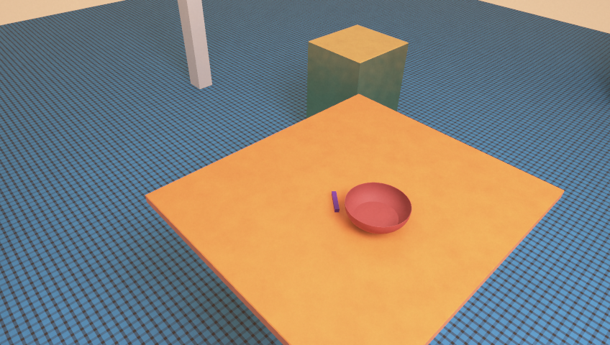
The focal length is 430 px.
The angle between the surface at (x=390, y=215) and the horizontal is 0 deg.
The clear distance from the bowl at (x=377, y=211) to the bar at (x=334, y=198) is 25 mm.
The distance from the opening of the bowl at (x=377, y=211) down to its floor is 47 mm.
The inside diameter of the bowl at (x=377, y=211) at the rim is 171 mm.
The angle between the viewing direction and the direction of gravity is 52 deg.
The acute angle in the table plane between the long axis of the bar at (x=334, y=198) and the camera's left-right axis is 87 deg.
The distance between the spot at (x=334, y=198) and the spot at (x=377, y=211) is 125 mm.
